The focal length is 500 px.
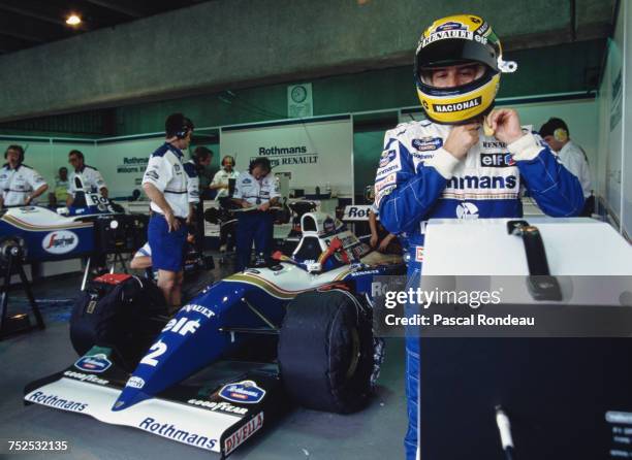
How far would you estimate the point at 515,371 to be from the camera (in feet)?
2.02

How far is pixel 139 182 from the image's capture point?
41.0 feet

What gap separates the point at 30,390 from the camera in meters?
2.52

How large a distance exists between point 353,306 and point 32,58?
21.7 feet

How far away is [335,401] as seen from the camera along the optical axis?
2.33 m

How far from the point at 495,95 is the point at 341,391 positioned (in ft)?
4.96

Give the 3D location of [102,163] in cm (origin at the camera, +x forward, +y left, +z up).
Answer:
(1340, 566, 177)

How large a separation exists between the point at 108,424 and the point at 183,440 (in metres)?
0.66

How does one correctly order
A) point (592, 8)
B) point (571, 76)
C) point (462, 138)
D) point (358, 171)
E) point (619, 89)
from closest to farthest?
point (462, 138), point (619, 89), point (592, 8), point (571, 76), point (358, 171)

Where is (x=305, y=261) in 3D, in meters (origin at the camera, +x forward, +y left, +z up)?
(3.40, 0.07, -0.21)

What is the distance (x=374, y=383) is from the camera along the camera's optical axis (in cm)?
263

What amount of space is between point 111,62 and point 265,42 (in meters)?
2.24

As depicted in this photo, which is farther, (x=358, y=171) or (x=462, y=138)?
(x=358, y=171)

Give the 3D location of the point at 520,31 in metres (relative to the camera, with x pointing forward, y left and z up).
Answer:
(3.96, -1.61, 1.56)

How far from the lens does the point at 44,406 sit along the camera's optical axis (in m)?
2.68

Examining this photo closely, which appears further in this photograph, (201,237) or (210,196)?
(210,196)

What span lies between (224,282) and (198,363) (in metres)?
0.48

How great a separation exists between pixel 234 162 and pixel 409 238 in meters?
9.51

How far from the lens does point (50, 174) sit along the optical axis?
13.0m

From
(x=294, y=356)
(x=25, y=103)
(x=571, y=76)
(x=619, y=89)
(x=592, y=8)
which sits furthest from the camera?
(x=571, y=76)

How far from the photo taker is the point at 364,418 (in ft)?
8.16

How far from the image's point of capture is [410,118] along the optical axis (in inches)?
353

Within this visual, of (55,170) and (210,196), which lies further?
(55,170)
